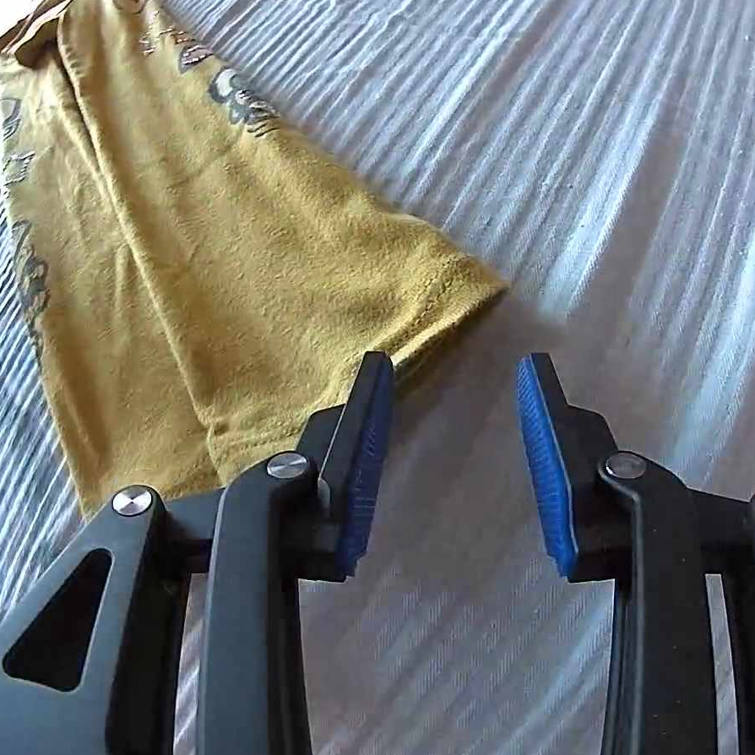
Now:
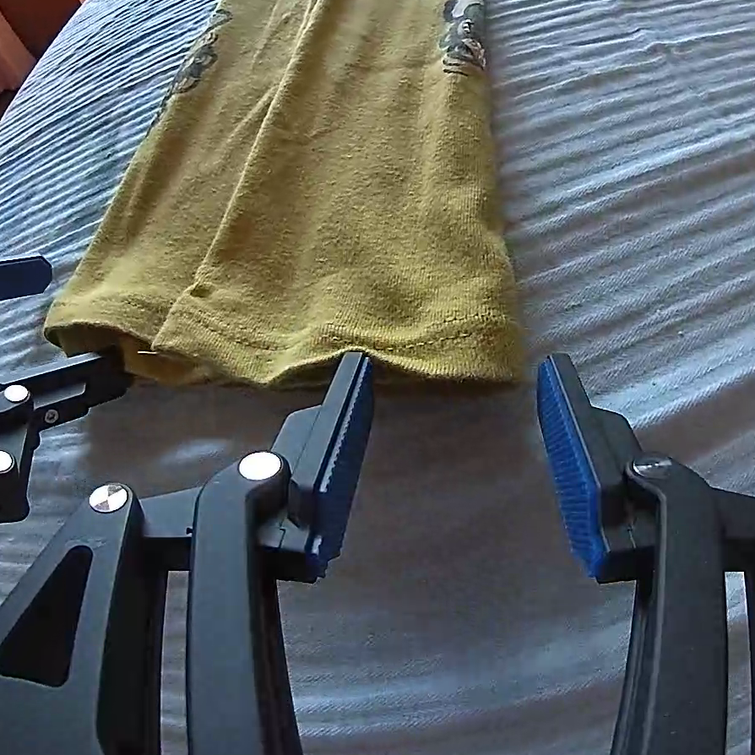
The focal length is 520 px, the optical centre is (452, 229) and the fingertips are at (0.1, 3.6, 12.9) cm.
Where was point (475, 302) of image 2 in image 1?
[433, 260]
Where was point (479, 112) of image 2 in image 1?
[310, 147]
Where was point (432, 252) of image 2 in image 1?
[367, 257]
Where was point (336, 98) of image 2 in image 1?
[184, 217]
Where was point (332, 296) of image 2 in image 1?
[323, 344]
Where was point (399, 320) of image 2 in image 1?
[388, 315]
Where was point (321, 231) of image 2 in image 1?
[267, 313]
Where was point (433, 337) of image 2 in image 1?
[428, 302]
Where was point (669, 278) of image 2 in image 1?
[531, 160]
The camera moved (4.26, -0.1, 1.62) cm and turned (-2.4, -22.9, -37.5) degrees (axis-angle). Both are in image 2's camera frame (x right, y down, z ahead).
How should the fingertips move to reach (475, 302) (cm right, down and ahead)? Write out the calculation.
In image 1: (433, 260)
Lens distortion: small
With the camera's turn undone = (433, 260) rotated by (2.4, 22.9, 37.5) degrees = (624, 291)
Disparity in x = 624 - 475 = 149 px
Pixels from centre = 624 - 452 = 172 px
Depth = (focal length × move right - pixels from centre × move ahead) / disparity = (520 × 4.26 - 172 × 1.62) / 149 = (2215.2 - 278.64) / 149 = 1936.56 / 149 = 13.0 cm
Right of the camera = (x - centre x) × depth / focal length = (475 - 452) × 13.0 / 520 = 0.6 cm
Down from the camera = (y - centre y) × depth / focal length = (302 - 229) × 13.0 / 520 = 1.8 cm
From the fingertips = (right, down, depth) - fingertips = (0.6, 1.8, 13.0) - (0.1, 3.6, 12.9) = (0.5, -1.8, 0.1) cm
Between the fingers? maybe
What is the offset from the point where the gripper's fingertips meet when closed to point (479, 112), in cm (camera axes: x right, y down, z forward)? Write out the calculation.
In image 1: (310, 147)
Lens distortion: small
With the camera's turn undone = (310, 147) rotated by (2.4, 22.9, 37.5) degrees = (593, 123)
Disparity in x = 593 - 479 = 114 px
Pixels from centre = 593 - 452 = 141 px
Depth = (focal length × move right - pixels from centre × move ahead) / disparity = (520 × 4.26 - 141 × 1.62) / 114 = (2215.2 - 228.42) / 114 = 1986.78 / 114 = 17.4 cm
Right of the camera = (x - centre x) × depth / focal length = (479 - 452) × 17.4 / 520 = 0.9 cm
Down from the camera = (y - centre y) × depth / focal length = (112 - 229) × 17.4 / 520 = -3.9 cm
From the fingertips = (right, down, depth) - fingertips = (0.9, -3.9, 17.4) - (0.1, 3.6, 12.9) = (0.8, -7.5, 4.5) cm
Between the fingers? no
